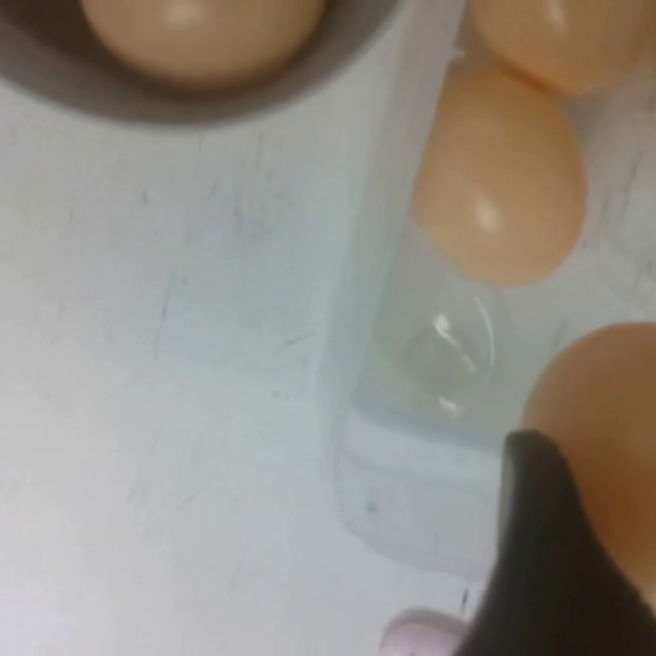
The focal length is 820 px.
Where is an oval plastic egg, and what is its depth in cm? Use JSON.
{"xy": [499, 198], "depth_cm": 20.8}
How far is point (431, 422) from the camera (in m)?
0.265
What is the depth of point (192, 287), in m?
0.239
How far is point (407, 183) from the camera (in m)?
0.242
